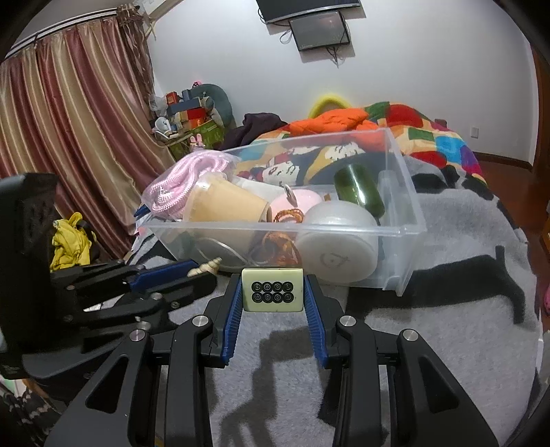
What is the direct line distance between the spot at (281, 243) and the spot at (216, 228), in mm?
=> ~51 mm
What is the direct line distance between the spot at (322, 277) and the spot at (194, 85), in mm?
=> ~2198 mm
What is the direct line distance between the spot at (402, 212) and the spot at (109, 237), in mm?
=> ~1941 mm
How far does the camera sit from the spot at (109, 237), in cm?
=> About 141.5 cm.
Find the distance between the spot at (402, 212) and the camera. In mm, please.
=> Approximately 144 mm.
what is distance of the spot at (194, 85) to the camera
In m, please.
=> Around 1.631 m.
